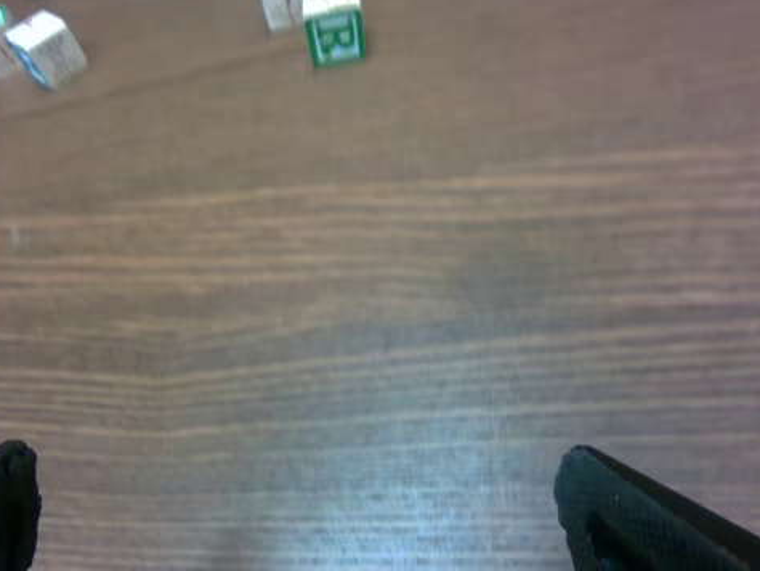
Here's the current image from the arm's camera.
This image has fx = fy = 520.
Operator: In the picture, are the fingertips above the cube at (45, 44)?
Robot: no
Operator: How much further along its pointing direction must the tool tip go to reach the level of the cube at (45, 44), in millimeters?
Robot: 270 mm
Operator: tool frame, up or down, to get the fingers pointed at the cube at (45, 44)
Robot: up
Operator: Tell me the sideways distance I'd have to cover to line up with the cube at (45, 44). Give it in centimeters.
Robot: 16.1 cm left
